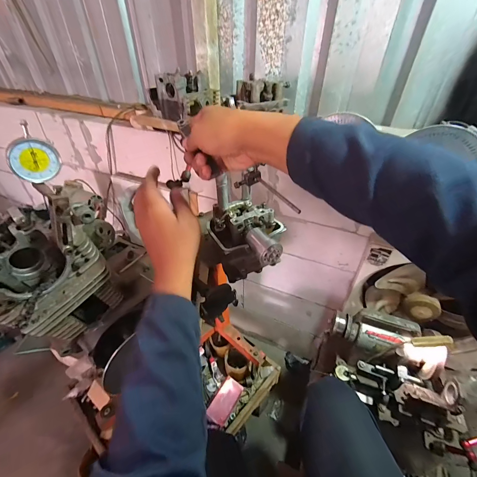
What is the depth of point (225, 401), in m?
0.762
